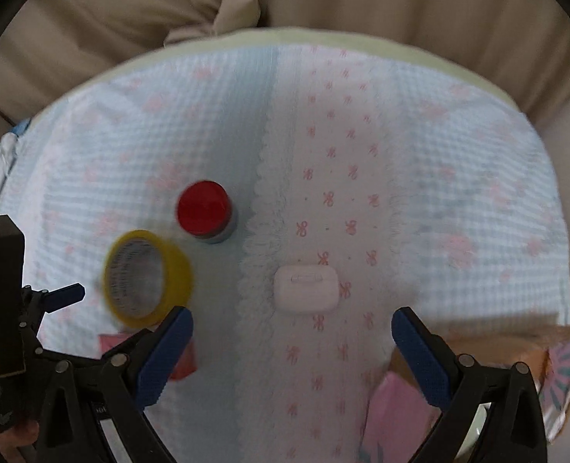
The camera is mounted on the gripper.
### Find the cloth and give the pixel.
(463,171)

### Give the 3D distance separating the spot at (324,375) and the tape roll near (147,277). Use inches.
8.0 inches

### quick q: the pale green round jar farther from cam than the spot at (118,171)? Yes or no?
I don't see the pale green round jar anywhere in the frame.

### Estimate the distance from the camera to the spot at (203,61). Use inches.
12.1 inches

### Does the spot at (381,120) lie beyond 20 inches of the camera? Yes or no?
no

